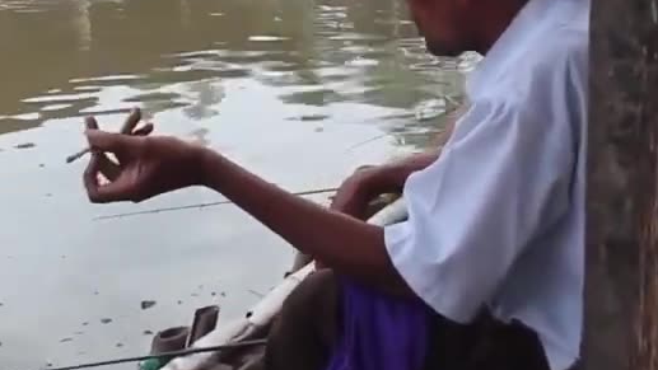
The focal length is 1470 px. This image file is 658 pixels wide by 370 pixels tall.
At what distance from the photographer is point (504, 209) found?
67.8 inches

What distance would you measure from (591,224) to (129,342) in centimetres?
330

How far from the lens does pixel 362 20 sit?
11067 millimetres

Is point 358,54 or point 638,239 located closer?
point 638,239

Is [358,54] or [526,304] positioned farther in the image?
[358,54]

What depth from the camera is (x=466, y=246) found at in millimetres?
1736

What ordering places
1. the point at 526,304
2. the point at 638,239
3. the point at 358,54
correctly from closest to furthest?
1. the point at 638,239
2. the point at 526,304
3. the point at 358,54

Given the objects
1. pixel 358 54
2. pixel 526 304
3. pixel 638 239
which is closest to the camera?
pixel 638 239

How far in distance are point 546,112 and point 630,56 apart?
326mm

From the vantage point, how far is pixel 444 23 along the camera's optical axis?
193cm

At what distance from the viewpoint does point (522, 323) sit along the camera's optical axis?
74.9 inches

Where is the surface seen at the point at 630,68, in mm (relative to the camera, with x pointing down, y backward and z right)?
(-110, -1406, 281)

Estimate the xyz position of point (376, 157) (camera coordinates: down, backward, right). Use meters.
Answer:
(-0.13, -6.77, 0.21)

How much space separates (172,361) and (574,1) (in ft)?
5.62

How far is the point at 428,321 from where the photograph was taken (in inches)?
76.7

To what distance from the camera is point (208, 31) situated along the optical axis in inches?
425

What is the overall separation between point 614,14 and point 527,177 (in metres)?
0.35

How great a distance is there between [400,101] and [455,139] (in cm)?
633

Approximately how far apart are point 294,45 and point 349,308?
26.9 feet

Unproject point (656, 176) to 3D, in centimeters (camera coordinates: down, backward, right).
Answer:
(-1, -142, 31)

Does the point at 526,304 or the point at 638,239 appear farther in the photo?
the point at 526,304

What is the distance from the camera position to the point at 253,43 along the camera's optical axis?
33.4 ft

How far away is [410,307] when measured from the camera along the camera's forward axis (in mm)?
1946
